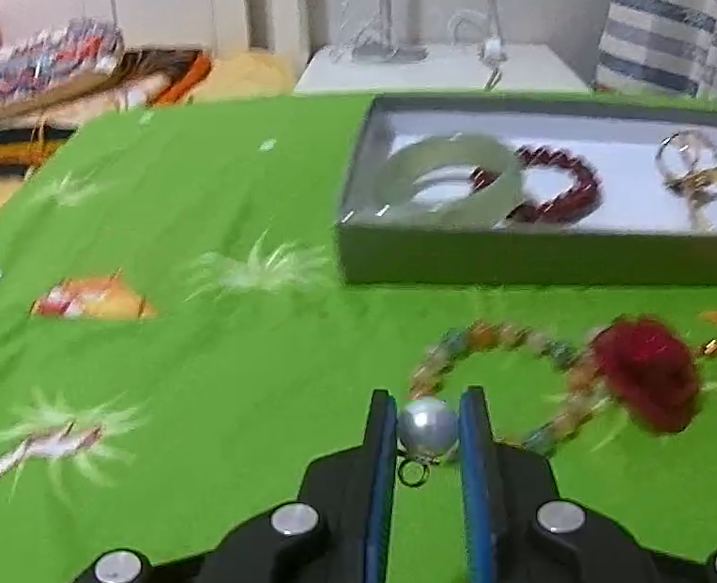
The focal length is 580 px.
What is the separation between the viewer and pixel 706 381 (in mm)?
196

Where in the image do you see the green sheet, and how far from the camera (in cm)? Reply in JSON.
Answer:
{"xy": [205, 232], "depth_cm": 30.5}

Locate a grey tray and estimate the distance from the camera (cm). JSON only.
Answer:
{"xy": [610, 255], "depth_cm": 23.5}

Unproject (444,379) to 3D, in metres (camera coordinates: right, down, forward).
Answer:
(0.031, 0.033, 0.211)

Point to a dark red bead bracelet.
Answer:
(554, 185)

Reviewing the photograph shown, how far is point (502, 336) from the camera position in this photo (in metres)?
0.220

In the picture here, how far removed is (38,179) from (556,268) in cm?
36.5

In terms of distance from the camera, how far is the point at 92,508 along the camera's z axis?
0.567ft

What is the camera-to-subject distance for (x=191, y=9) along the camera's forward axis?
3.688ft

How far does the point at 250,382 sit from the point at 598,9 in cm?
123.6

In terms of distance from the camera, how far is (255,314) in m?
0.248

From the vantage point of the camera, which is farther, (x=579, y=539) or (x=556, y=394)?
(x=556, y=394)

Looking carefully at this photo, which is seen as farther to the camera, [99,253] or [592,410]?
[99,253]

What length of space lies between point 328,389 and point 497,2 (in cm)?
115.8

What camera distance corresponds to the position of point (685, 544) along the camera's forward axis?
0.479ft

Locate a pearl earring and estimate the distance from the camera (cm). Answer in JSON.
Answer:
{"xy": [427, 426], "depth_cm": 12.4}

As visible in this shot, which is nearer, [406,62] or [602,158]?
[602,158]

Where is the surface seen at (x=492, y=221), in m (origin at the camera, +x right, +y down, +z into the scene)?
(0.063, -0.034, 0.270)

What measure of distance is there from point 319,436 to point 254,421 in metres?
0.025

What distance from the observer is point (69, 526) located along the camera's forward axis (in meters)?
0.167

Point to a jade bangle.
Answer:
(455, 190)

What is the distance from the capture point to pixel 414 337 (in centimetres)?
23.2

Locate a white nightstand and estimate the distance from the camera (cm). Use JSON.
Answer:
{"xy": [441, 68], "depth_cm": 100.5}
